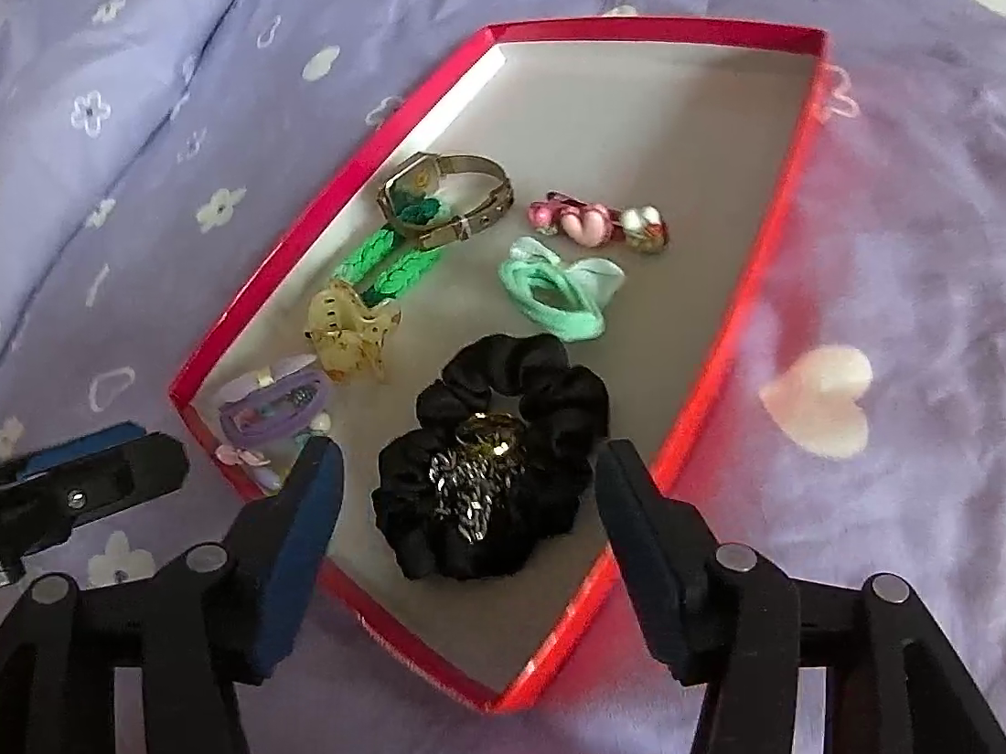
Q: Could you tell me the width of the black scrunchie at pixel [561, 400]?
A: 0.081 metres
